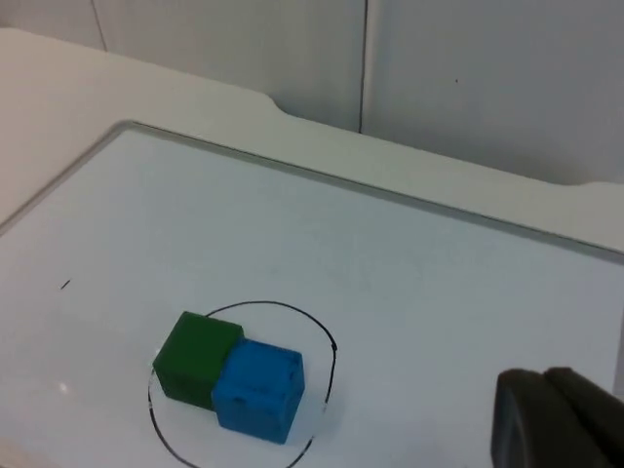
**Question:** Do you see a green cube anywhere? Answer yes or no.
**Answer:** yes

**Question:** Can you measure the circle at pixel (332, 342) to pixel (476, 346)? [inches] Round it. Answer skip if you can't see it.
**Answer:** 5 inches

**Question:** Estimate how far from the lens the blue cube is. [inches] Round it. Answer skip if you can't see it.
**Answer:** 16 inches

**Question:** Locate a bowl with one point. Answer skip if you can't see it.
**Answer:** skip

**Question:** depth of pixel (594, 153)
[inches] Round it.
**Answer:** 25 inches

